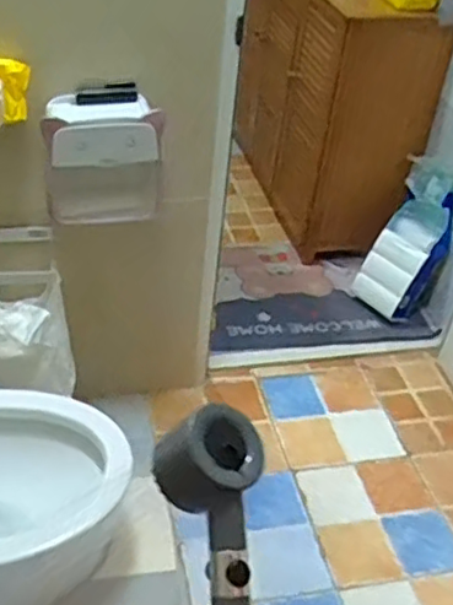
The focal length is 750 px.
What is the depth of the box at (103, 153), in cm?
144.9
